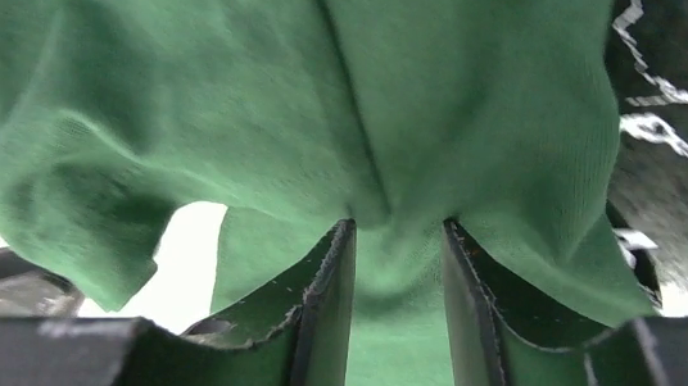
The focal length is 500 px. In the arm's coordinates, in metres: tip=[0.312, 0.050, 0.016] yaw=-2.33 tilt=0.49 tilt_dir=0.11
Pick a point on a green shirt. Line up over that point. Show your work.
Green shirt: pixel (411, 48)
Going straight down, the gripper lands at: (400, 228)
Error right in the picture ≈ 0.002 m
Error up in the picture ≈ 0.054 m
Picture right, in the arm's axes = (cos(yaw), sin(yaw)) = (cos(-2.33), sin(-2.33)) = (-0.688, -0.725)
Picture up, in the arm's axes = (-sin(yaw), cos(yaw)) = (0.725, -0.688)
Move = error right × picture right + error up × picture up = 0.002 × (-0.688, -0.725) + 0.054 × (0.725, -0.688) = (0.038, -0.039) m
New position = tip + move = (0.312, 0.050) + (0.038, -0.039) = (0.350, 0.011) m
Distance to move = √(0.038² + (-0.039)²) = 0.054 m
Lined up already (within 0.02 m)? 0.054 ≥ 0.02, so no
